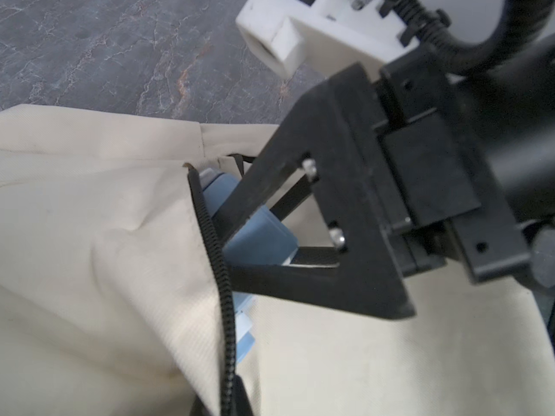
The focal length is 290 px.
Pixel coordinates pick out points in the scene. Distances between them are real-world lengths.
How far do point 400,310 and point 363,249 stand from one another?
0.018 meters

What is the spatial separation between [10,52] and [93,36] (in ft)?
0.263

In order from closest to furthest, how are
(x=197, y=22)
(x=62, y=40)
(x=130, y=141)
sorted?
1. (x=130, y=141)
2. (x=62, y=40)
3. (x=197, y=22)

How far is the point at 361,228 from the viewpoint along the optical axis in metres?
0.091

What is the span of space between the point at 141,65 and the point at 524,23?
302 mm

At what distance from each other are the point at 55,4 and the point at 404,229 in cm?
40.1

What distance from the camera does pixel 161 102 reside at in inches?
11.01

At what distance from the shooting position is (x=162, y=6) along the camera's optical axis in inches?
13.15

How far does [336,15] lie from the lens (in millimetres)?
140

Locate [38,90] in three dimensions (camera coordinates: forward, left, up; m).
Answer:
(0.239, 0.225, 0.105)

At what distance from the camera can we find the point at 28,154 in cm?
18.2

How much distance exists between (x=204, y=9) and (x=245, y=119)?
0.160 metres

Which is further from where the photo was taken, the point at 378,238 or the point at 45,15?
the point at 45,15

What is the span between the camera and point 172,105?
283 millimetres

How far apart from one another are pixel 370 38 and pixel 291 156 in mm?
67

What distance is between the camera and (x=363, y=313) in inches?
3.64

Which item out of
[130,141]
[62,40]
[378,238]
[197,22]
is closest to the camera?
[378,238]

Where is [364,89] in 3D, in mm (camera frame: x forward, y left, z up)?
(93, -24, 32)

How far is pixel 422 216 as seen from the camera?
90mm

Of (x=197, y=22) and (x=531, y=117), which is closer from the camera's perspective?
(x=531, y=117)

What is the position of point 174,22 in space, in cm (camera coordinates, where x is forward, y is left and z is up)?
(33.0, 12.2, 20.3)

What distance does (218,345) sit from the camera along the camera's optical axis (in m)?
0.084

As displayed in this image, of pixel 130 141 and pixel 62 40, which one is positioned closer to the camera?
pixel 130 141
